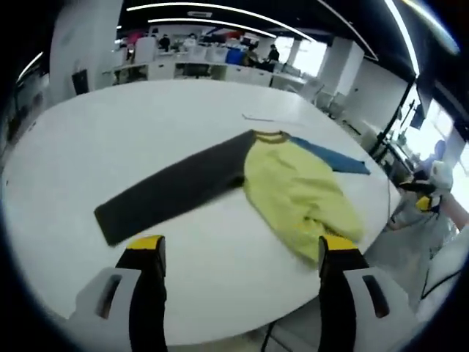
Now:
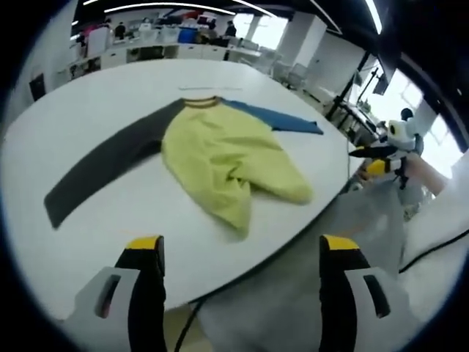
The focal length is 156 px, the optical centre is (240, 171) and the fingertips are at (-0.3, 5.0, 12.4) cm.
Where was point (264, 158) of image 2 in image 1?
[330, 200]
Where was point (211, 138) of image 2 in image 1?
[287, 177]
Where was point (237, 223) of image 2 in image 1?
[314, 258]
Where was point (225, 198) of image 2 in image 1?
[307, 238]
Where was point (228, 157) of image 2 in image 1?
[303, 198]
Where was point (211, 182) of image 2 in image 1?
[294, 223]
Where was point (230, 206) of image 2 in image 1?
[310, 244]
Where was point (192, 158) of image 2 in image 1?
[274, 198]
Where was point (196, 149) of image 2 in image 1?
[276, 189]
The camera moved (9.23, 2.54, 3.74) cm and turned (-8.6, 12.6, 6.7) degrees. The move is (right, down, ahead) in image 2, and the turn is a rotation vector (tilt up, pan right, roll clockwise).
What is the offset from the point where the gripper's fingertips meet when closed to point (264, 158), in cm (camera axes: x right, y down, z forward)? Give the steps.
Match in image 1: (330, 200)
Lens distortion: too large to triangulate
Depth: about 33.2 cm
Right of the camera = (x - centre x) * depth / focal length = (264 - 240) * 33.2 / 156 = 5.1 cm
Down from the camera = (y - centre y) * depth / focal length = (158 - 171) * 33.2 / 156 = -2.8 cm
Offset = (right, down, depth) - fingertips = (5.1, -2.8, 33.2) - (-0.3, 5.0, 12.4) = (5.4, -7.8, 20.8) cm
Would the fingertips close on that exact spot? no
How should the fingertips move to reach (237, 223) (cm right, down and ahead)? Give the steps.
Match in image 1: (314, 258)
Lens distortion: too large to triangulate
Depth: about 21.5 cm
Right of the camera: about -0.5 cm
Down from the camera: about 7.4 cm
Offset = (right, down, depth) - fingertips = (-0.5, 7.4, 21.5) - (-0.3, 5.0, 12.4) = (-0.2, 2.4, 9.1) cm
Would the fingertips close on that exact spot? no
